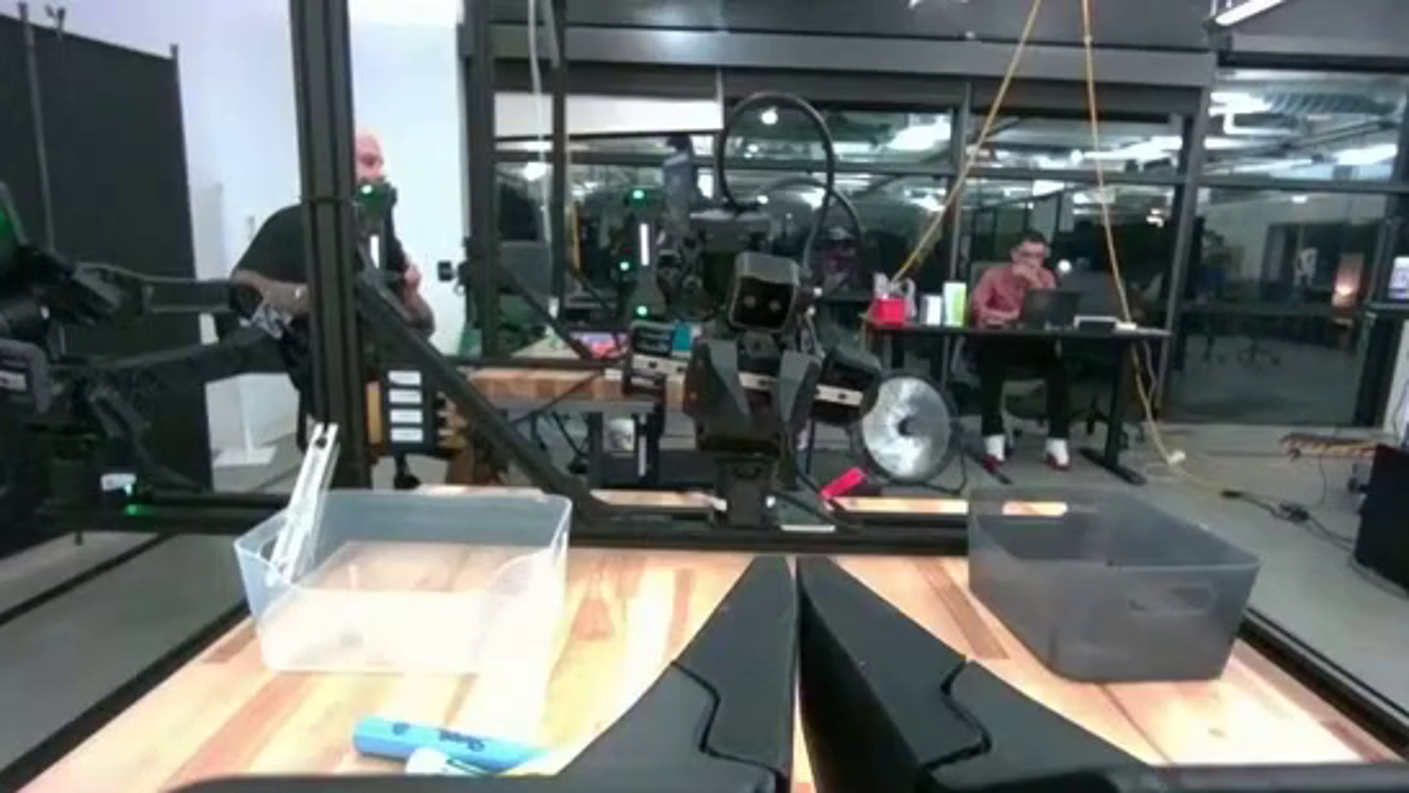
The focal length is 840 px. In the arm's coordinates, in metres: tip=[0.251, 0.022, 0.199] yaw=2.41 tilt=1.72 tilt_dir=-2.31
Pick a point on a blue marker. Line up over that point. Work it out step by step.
Blue marker: pixel (387, 737)
Spot straight below the gripper: below the image
Error right in the image ≈ -0.188 m
Error up in the image ≈ 0.291 m
Image right, in the arm's axes = (cos(yaw), sin(yaw)) = (cos(2.41), sin(2.41)) = (-0.744, 0.668)
Image up, in the arm's axes = (-sin(yaw), cos(yaw)) = (-0.668, -0.744)
Move = error right × image right + error up × image up = -0.188 × (-0.744, 0.668) + 0.291 × (-0.668, -0.744) = (-0.055, -0.342) m
Goal = tip + move = (0.251, 0.022) + (-0.055, -0.342) = (0.196, -0.320) m
Length of the move = √((-0.055)² + (-0.342)²) = 0.346 m
Lined up to begin with (within 0.02 m)? 0.346 ≥ 0.02, so no
